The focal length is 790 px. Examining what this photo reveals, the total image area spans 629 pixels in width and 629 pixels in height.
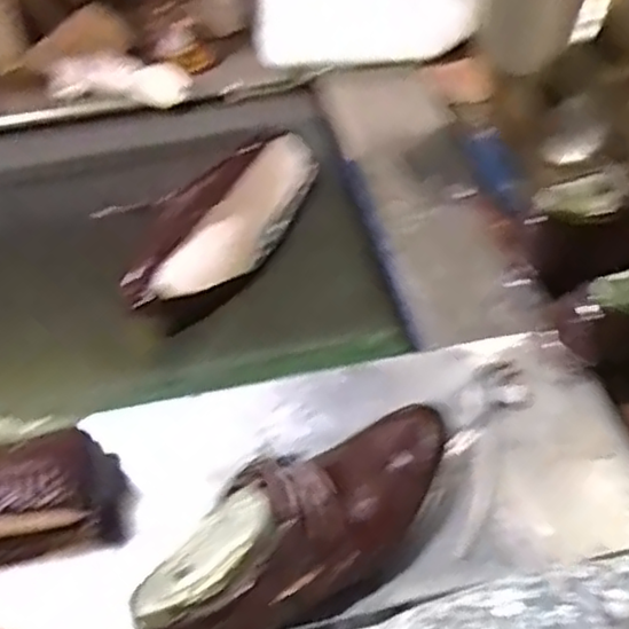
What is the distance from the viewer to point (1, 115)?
3.301 ft

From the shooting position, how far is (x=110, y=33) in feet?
3.744

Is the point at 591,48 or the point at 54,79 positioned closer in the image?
the point at 591,48

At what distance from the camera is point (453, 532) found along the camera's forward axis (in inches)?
24.12

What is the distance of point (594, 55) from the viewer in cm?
90.8

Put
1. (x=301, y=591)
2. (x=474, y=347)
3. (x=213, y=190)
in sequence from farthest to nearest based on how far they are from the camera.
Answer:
(x=213, y=190) > (x=474, y=347) > (x=301, y=591)

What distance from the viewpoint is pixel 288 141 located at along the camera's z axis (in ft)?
2.915

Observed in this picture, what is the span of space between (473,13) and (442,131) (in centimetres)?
15.1

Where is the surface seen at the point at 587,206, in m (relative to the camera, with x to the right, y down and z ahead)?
(0.268, -0.105, 0.770)

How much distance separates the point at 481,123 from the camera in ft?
3.499

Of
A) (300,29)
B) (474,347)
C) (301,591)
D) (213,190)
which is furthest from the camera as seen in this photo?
(300,29)

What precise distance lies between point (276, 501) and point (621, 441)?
0.314m

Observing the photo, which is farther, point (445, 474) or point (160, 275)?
point (160, 275)

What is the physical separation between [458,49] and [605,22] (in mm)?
258

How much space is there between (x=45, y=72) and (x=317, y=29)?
0.349 m

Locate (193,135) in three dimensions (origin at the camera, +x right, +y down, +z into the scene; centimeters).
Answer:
(-15.0, -22.1, 100.6)

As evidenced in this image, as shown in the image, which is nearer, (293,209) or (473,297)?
(473,297)

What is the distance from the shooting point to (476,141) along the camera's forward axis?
105.5 cm

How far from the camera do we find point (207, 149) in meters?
1.012

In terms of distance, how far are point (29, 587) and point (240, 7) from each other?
0.768 metres

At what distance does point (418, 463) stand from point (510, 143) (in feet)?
1.829

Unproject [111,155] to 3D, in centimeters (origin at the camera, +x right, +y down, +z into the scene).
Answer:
(-24.3, -19.0, 97.8)

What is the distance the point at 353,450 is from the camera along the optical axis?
62.7 centimetres
